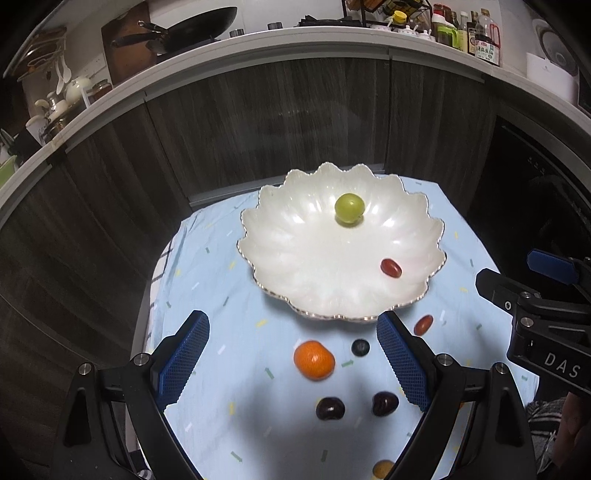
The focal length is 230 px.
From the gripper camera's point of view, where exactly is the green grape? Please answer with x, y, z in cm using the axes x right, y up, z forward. 9.0, 6.8, 34.3
